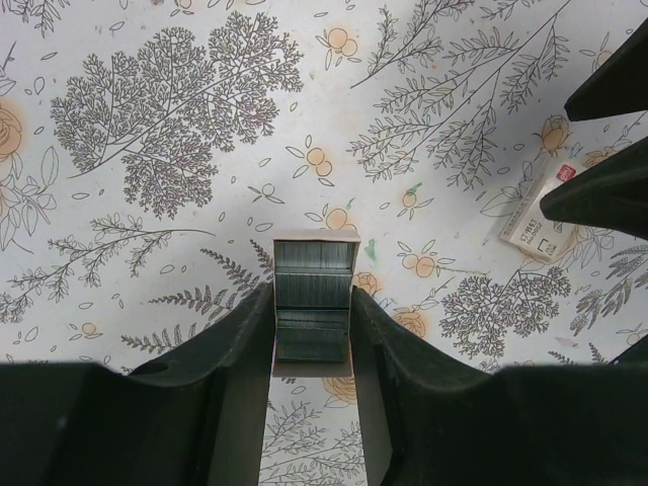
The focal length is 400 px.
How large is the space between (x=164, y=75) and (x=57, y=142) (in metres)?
0.066

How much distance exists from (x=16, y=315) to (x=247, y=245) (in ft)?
0.450

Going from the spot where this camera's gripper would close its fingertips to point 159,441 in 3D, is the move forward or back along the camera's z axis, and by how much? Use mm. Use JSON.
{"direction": "back", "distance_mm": 116}

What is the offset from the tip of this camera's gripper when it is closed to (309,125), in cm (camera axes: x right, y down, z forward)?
(-0.2, -8.3, 6.3)

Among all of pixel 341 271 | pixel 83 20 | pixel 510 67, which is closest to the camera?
pixel 341 271

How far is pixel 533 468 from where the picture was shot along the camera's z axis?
0.030m

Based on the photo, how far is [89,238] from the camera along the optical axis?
21.6 cm

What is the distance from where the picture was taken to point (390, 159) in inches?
8.67

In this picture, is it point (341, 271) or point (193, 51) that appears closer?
point (341, 271)

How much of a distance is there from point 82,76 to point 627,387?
0.239 meters

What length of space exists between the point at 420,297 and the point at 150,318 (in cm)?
16.1

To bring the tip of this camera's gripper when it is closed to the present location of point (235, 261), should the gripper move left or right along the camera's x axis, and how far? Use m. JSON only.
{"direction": "left", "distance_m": 0.044}

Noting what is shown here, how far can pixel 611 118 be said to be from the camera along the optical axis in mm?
226

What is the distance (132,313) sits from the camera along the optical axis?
0.748ft

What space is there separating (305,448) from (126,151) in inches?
8.30

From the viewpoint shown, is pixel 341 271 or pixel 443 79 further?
pixel 443 79

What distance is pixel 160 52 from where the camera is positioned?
198 mm

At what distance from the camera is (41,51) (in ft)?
0.634

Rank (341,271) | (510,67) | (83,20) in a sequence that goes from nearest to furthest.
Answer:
1. (341,271)
2. (83,20)
3. (510,67)

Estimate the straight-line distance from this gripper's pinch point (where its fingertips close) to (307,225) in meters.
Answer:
0.081

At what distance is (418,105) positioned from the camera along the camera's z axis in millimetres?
215

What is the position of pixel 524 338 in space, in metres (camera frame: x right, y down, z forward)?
(0.135, 0.059, 0.254)

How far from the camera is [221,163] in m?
0.213

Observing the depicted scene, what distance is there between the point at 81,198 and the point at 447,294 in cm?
21.5

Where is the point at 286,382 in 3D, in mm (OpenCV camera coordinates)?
(-19, 84, 246)

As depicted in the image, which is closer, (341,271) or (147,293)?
(341,271)

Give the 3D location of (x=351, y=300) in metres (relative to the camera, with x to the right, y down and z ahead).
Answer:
(0.012, 0.018, 0.135)
